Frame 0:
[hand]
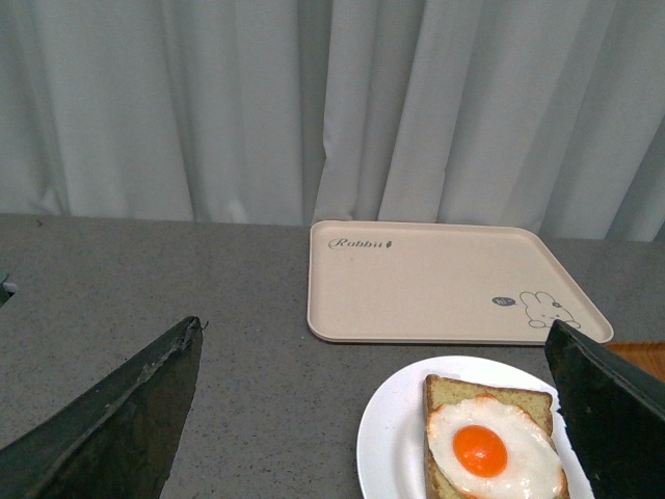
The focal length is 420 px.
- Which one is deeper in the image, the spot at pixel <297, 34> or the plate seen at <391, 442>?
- The spot at pixel <297, 34>.
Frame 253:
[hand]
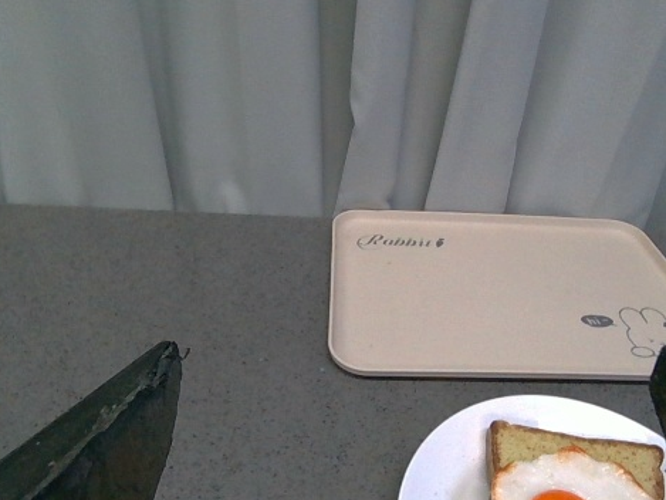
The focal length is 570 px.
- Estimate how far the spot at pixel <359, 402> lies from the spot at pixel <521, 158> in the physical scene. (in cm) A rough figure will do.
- 37 centimeters.
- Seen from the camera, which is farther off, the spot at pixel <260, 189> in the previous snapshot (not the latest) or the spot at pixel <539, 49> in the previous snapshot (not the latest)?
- The spot at pixel <260, 189> in the previous snapshot (not the latest).
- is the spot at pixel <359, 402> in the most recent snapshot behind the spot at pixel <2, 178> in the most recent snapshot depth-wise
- No.
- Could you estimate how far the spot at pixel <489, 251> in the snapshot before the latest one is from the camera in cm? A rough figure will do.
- 67 centimeters.
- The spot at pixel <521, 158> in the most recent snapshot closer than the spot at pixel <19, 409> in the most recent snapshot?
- No.
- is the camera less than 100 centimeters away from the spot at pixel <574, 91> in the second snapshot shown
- Yes.
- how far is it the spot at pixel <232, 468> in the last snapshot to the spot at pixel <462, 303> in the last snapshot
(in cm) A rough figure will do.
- 28 centimeters.
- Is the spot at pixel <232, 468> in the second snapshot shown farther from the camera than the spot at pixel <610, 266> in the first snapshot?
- No.
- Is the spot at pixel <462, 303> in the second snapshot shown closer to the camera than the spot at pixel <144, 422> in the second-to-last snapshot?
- No.
